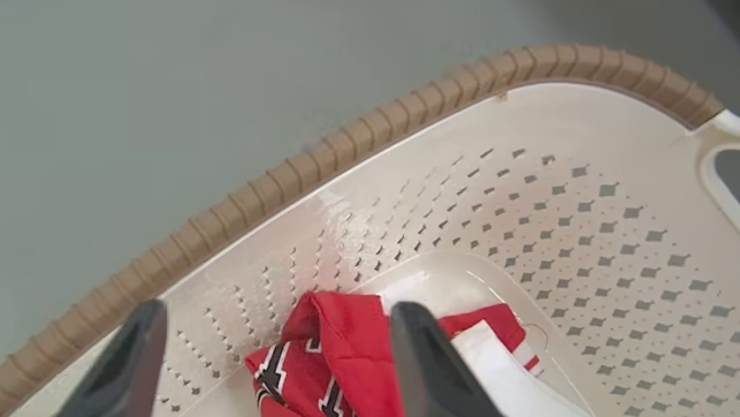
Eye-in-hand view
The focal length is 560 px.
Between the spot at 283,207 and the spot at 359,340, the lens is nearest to the spot at 283,207.
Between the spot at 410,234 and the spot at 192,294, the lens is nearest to the spot at 192,294.
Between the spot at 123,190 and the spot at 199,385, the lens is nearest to the spot at 199,385.
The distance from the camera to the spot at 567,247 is 11 in.
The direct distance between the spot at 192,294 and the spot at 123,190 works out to 7 in.
